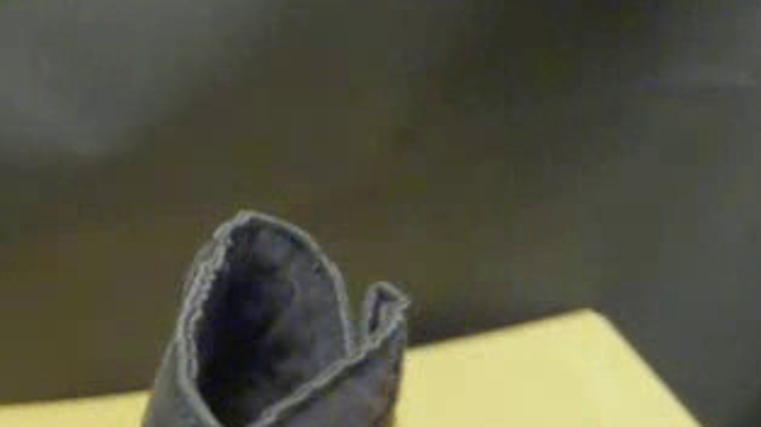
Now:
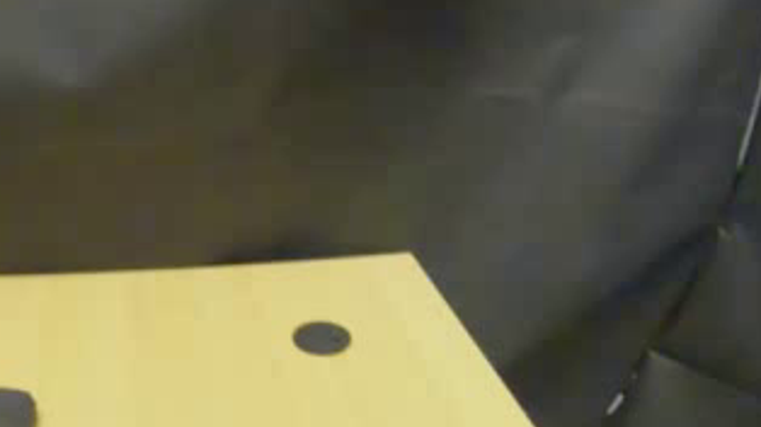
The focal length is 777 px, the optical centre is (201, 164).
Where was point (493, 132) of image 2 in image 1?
[703, 138]
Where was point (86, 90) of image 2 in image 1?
[118, 152]
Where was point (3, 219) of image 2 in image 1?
[36, 338]
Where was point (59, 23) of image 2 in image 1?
[58, 57]
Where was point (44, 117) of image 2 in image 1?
[64, 197]
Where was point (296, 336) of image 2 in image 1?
out of view
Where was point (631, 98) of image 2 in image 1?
out of view
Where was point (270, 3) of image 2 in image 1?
out of view
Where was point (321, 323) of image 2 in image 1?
out of view
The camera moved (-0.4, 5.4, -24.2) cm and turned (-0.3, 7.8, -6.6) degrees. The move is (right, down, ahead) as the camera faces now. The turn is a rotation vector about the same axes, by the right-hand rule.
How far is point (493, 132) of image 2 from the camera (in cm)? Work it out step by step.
In image 1: (703, 138)
Lens distortion: too large to triangulate
Depth by eye ≈ 78.2 cm
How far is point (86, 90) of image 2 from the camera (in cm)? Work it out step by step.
In image 1: (118, 152)
Lens distortion: too large to triangulate
Depth by eye ≈ 67.4 cm
